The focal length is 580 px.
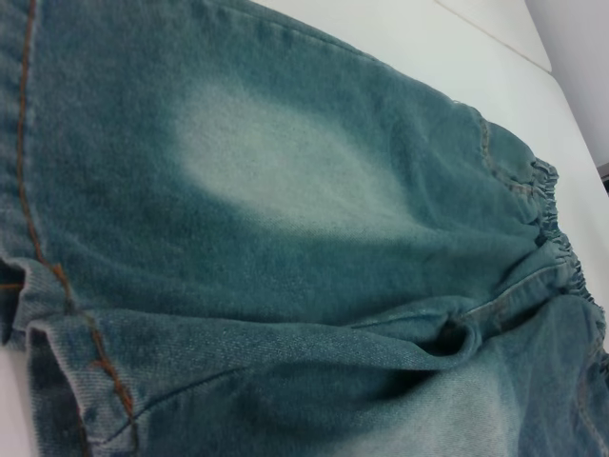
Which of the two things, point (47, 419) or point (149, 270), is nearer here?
point (47, 419)

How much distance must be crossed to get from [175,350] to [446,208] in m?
0.272

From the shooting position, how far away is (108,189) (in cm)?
22.2

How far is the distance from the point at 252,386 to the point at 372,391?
73 millimetres

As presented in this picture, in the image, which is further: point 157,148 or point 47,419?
point 157,148

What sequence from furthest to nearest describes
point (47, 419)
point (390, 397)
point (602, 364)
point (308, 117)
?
point (602, 364), point (308, 117), point (390, 397), point (47, 419)

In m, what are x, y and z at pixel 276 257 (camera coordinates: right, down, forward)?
(-0.010, 0.012, 0.275)

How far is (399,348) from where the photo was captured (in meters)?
0.255

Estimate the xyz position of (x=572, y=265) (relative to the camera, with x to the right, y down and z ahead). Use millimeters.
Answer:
(237, 29, 507)

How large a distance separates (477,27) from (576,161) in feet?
0.761

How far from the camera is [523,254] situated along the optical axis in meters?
0.466

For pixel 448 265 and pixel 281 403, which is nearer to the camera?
pixel 281 403

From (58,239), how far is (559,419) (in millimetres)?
365

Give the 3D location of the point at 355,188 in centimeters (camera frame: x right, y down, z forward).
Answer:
(3.4, -2.6, 34.6)

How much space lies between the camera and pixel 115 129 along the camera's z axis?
0.235 metres

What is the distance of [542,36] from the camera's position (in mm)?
909

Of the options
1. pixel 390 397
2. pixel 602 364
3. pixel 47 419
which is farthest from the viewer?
pixel 602 364

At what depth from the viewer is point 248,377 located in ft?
0.710

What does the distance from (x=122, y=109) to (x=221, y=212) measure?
0.060m

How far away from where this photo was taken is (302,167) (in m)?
0.317

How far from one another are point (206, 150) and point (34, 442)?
0.142 m

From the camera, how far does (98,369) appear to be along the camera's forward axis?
0.178 m

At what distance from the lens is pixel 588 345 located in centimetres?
46.4
